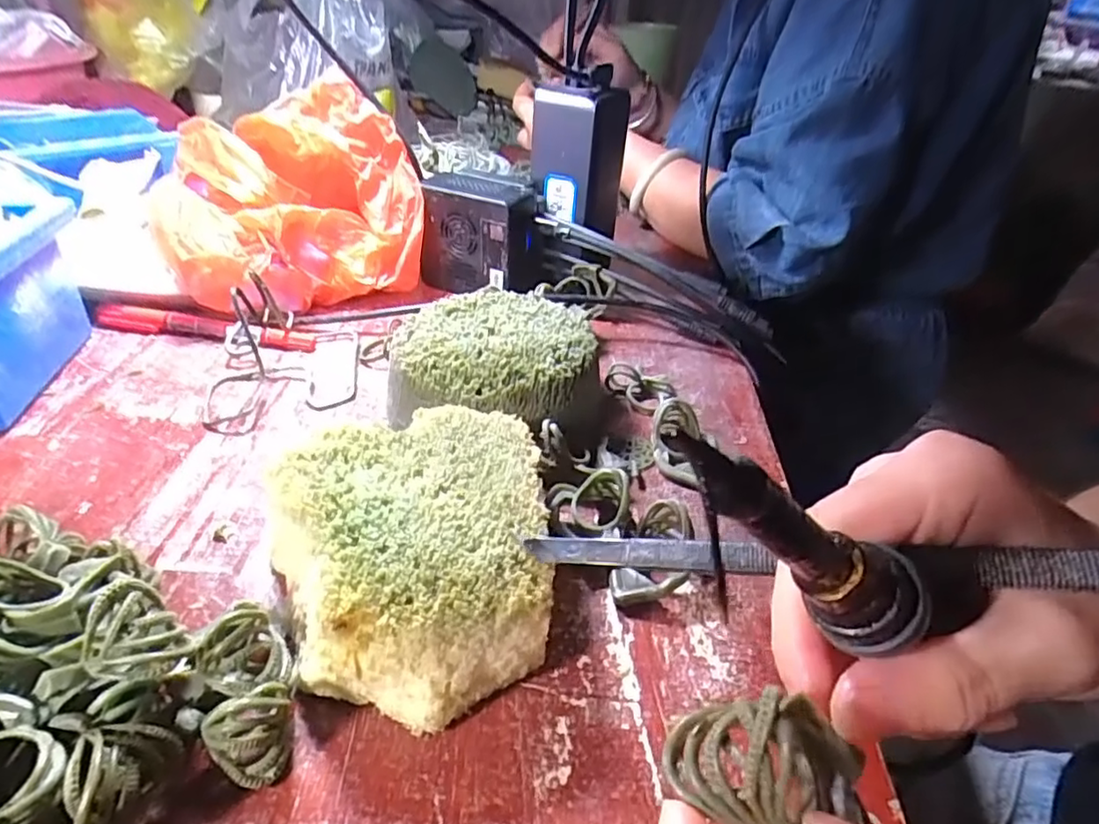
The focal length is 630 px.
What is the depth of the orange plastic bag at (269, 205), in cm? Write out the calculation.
Opposite edges: (146, 199), (424, 199)
True size ~ 18.4 cm
Size in pixels = 424 - 146 = 278 px
Distance = focal length * true size / size in pixels = 630 * 18.4 / 278 = 41.7 cm
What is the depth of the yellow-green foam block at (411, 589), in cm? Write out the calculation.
Opposite edges: (424, 407), (422, 734)
True size ~ 11.7 cm
Size in pixels = sqrt((424 - 422)**2 + (734 - 407)**2) = 327 px
Distance = focal length * true size / size in pixels = 630 * 11.7 / 327 = 22.5 cm
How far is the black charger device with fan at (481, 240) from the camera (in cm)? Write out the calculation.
Opposite edges: (422, 239), (540, 239)
True size ~ 8.2 cm
Size in pixels = 540 - 422 = 118 px
Distance = focal length * true size / size in pixels = 630 * 8.2 / 118 = 43.8 cm
